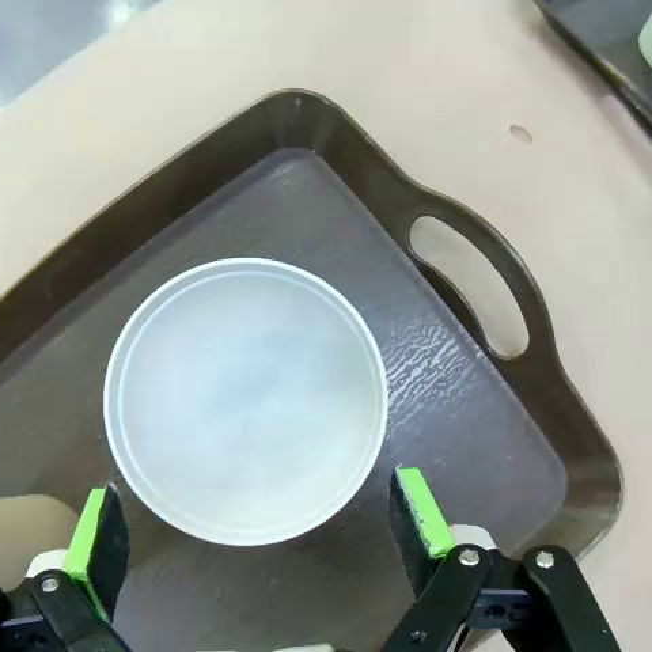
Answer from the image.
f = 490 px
A grasp on the small round white bowl requires a jaw opening of about 11.5 centimetres.
The small round white bowl lies at roughly 23.4 centimetres from the camera.
